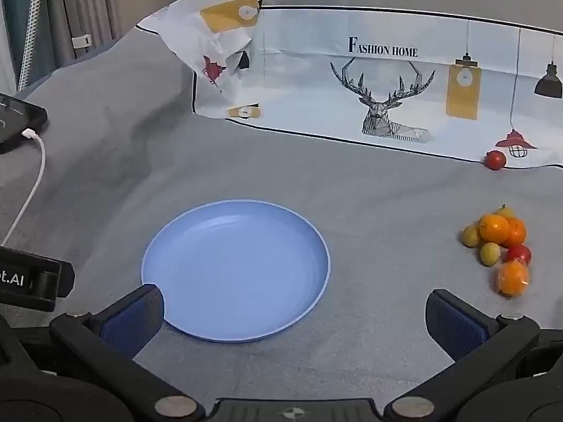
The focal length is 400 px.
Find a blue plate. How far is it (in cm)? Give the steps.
Location: (237, 270)
Opposite edges: (141, 271), (329, 271)
Span in the image = 329 - 141 = 188 px
Real span ≈ 19.5 cm
Depth = focal length × real span / span in the image = 400 × 19.5 / 188 = 41.5 cm
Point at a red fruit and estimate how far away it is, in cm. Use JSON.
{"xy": [519, 253], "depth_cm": 41.2}
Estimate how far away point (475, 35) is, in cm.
61.8
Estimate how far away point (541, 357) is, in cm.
7.4
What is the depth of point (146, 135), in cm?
53.0
